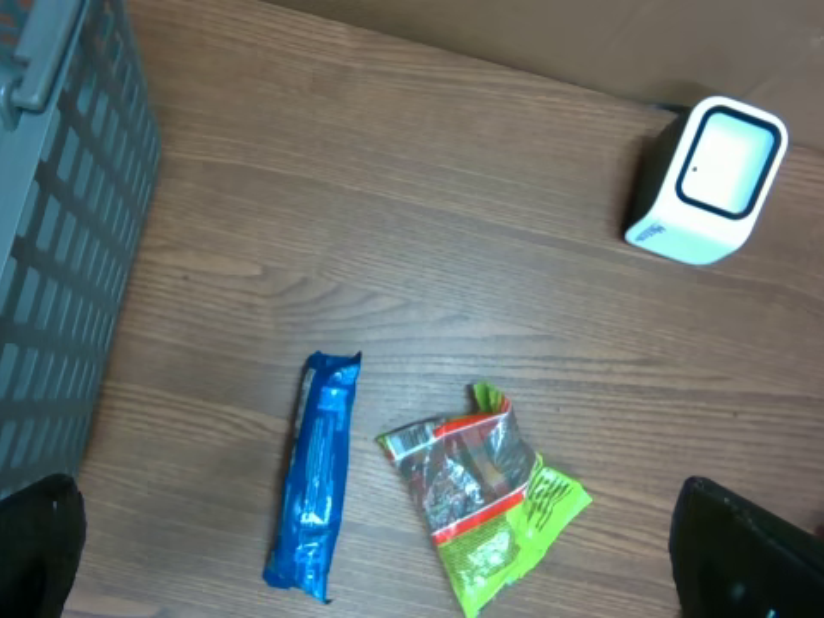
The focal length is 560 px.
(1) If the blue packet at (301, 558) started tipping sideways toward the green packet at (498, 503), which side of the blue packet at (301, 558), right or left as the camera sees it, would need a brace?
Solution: Right
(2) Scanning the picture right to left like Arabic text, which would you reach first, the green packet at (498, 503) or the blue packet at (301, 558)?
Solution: The green packet
